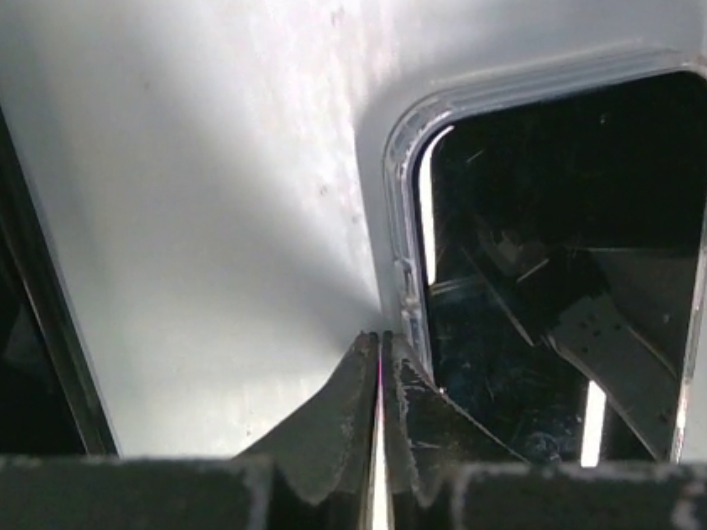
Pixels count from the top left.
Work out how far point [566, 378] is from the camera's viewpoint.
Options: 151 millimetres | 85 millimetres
151 millimetres
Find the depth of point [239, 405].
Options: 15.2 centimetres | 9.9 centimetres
15.2 centimetres
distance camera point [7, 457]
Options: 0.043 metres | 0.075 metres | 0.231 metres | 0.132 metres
0.132 metres
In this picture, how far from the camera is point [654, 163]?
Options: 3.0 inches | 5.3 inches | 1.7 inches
5.3 inches
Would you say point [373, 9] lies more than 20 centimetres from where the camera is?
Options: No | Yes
No
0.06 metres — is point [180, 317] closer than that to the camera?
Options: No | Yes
No
